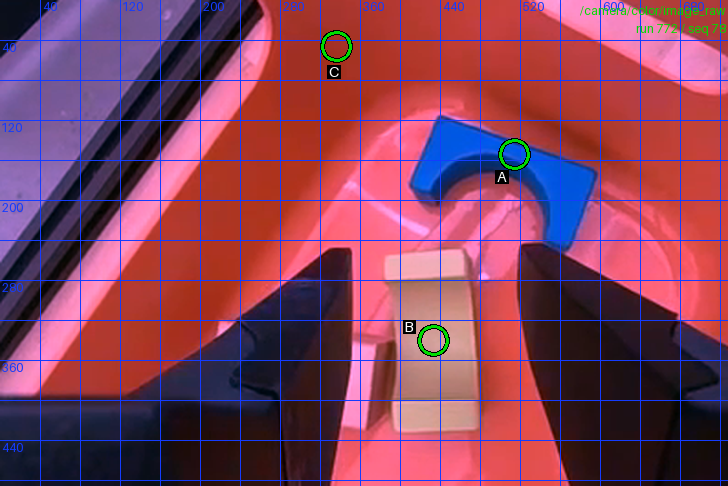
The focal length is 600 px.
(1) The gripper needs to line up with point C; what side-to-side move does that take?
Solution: left 1.0 in
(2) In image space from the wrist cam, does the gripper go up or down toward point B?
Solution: down
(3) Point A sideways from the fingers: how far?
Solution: right 1.5 in
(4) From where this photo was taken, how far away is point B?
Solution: around 8.4 in
